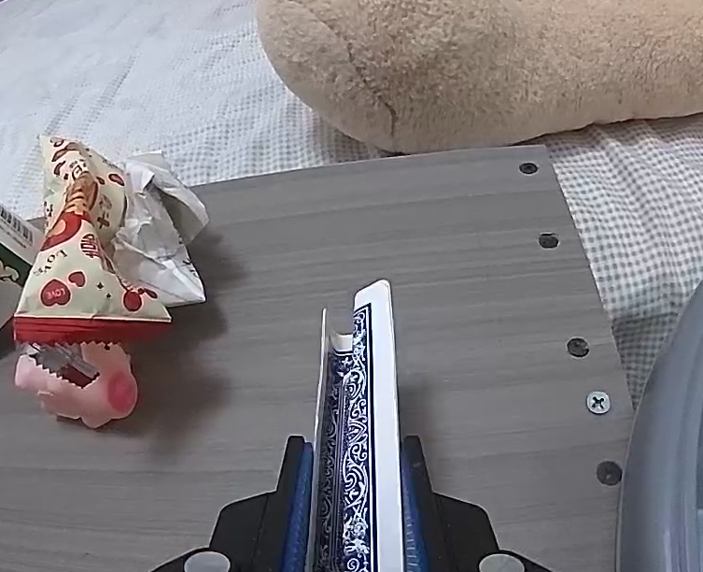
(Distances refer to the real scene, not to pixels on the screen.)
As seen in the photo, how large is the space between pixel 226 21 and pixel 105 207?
0.61 metres

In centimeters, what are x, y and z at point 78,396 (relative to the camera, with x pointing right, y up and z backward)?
(-9.0, -3.5, -17.2)

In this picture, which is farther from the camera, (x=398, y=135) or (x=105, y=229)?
(x=398, y=135)

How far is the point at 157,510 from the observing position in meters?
0.17

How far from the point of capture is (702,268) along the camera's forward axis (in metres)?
0.34

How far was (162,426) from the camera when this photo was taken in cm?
18.8

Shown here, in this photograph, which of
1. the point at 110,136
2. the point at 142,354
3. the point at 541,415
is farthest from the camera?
the point at 110,136

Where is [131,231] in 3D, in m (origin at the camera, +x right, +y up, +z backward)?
(-0.076, 0.020, -0.189)

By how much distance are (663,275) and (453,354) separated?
23.1 centimetres

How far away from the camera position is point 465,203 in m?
0.24

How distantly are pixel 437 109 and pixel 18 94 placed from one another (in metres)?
0.64

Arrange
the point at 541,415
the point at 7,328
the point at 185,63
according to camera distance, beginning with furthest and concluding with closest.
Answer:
the point at 185,63 > the point at 7,328 > the point at 541,415

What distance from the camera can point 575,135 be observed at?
0.43 metres

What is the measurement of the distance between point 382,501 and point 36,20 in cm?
120.2

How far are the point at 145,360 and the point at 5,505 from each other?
0.08m

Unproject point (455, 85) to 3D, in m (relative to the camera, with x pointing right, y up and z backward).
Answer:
(0.062, 0.122, -0.330)

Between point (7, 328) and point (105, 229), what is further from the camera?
point (7, 328)

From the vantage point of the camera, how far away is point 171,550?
157 millimetres

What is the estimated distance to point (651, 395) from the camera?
0.15 m

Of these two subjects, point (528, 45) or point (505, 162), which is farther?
point (528, 45)

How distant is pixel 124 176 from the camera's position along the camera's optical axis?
0.617 feet

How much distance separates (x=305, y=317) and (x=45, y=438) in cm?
11.2

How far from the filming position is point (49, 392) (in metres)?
0.17
